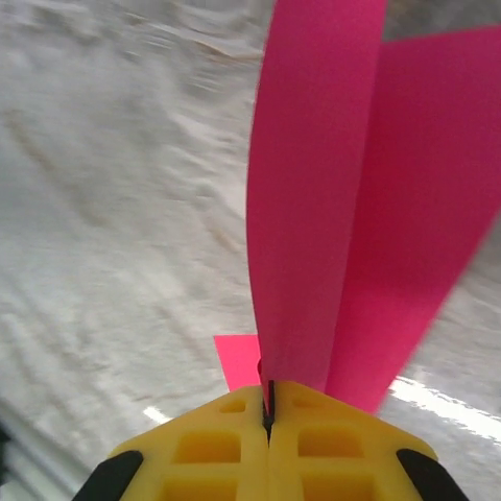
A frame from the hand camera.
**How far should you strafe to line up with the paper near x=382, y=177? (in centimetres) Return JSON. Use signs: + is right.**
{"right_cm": 4.1}

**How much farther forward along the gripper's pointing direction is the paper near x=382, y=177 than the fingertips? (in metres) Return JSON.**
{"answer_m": 0.072}

